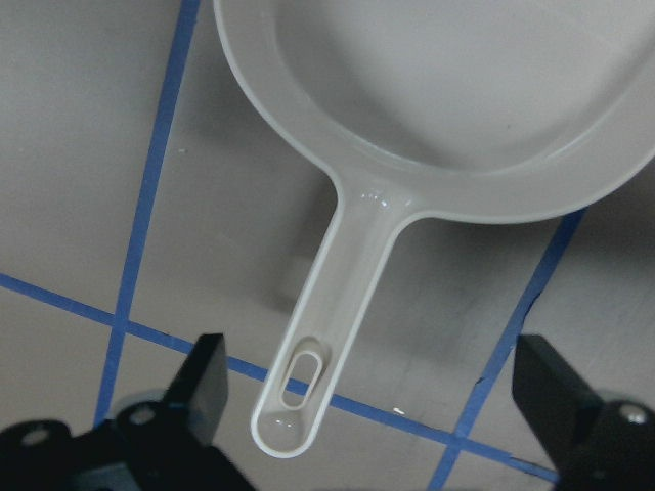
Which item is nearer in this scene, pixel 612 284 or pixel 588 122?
pixel 588 122

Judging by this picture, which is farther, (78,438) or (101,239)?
(101,239)

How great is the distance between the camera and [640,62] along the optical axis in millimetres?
231

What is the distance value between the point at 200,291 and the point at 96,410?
0.117m

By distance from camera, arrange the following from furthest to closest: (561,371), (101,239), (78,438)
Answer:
1. (101,239)
2. (561,371)
3. (78,438)

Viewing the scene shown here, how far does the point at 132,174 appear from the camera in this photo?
0.286 metres

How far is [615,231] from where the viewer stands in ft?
0.869

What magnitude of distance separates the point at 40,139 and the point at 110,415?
181 millimetres

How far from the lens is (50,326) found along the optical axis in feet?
1.022

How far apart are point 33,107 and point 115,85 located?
0.054 metres

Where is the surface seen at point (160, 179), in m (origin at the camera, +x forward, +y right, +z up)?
(0.285, -0.103, 0.039)

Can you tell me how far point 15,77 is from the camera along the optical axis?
28.0 centimetres

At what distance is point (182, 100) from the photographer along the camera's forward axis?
273 mm

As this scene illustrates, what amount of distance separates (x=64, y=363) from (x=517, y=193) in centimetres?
30.3

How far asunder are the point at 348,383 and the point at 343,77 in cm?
18.3

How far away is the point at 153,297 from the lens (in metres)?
0.302

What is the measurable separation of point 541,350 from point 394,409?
190mm

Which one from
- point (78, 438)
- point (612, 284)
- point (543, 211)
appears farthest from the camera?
point (612, 284)

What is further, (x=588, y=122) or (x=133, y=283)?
(x=133, y=283)

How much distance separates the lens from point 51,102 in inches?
11.07

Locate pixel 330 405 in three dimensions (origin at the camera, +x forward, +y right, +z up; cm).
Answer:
(30.3, -0.1, -10.3)

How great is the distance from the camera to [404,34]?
23.5 cm

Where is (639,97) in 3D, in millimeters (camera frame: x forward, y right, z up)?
(233, 152, 73)
